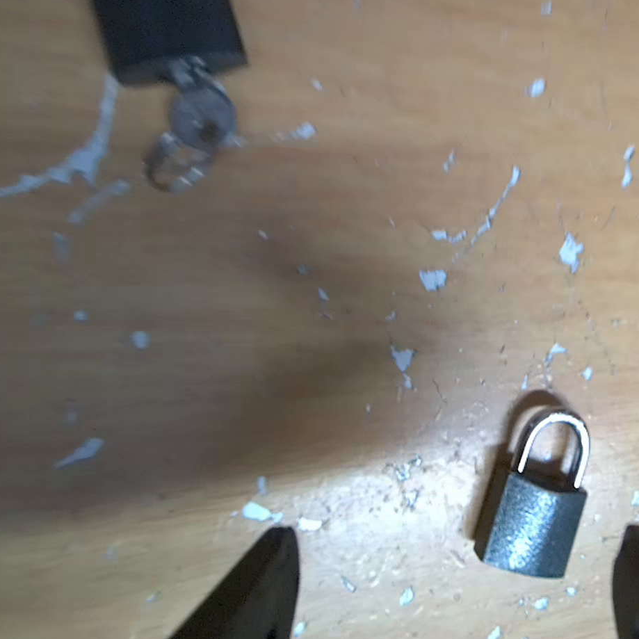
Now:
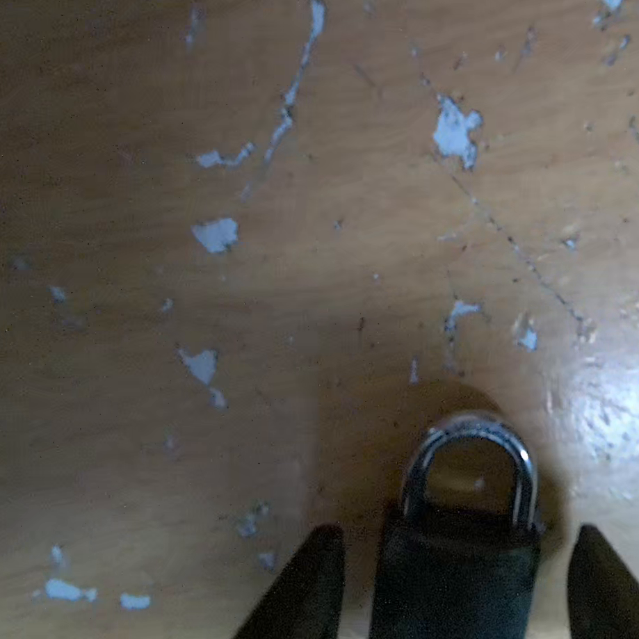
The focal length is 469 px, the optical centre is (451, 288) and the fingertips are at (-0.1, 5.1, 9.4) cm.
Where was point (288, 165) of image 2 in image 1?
[482, 249]
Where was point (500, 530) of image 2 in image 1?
[564, 484]
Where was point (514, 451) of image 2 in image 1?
[581, 434]
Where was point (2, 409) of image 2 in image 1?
[256, 367]
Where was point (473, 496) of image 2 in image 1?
[547, 465]
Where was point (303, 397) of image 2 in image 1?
[459, 388]
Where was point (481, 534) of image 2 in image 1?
[553, 485]
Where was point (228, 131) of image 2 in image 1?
[454, 221]
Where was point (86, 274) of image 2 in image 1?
[345, 286]
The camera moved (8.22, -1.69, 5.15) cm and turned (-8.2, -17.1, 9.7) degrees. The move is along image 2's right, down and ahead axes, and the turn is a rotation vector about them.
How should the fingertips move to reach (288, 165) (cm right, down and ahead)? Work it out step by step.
In image 1: (482, 249)
Lens distortion: small
With the camera's turn undone = (482, 249) rotated by (8.2, 17.1, -9.7) degrees = (618, 157)
Parallax in x = 618 - 288 = 330 px
Pixels from centre = 618 - 451 = 167 px
Depth = (focal length × move right - pixels from centre × move ahead) / parallax = (469 × 8.22 - 167 × 5.15) / 330 = (3855.18 - 860.05) / 330 = 2995.13 / 330 = 9.1 cm
Right of the camera ≈ -3.2 cm
Down from the camera ≈ -2.2 cm
Offset = (right, down, depth) - fingertips = (-3.2, -2.2, 9.1) - (-0.1, 5.1, 9.4) = (-3.1, -7.3, -0.3) cm
Between the fingers? no
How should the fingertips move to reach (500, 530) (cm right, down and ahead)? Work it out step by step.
In image 1: (564, 484)
Lens distortion: small
With the camera's turn undone = (564, 484) rotated by (8.2, 17.1, -9.7) degrees = (749, 394)
Parallax in x = 749 - 500 = 249 px
Pixels from centre = 749 - 451 = 298 px
Depth = (focal length × move right - pixels from centre × move ahead) / parallax = (469 × 8.22 - 298 × 5.15) / 249 = (3855.18 - 1534.7) / 249 = 2320.48 / 249 = 9.3 cm
Right of the camera ≈ 1.0 cm
Down from the camera ≈ 4.5 cm
Offset = (right, down, depth) - fingertips = (1.0, 4.5, 9.3) - (-0.1, 5.1, 9.4) = (1.1, -0.6, -0.1) cm
Between the fingers? yes
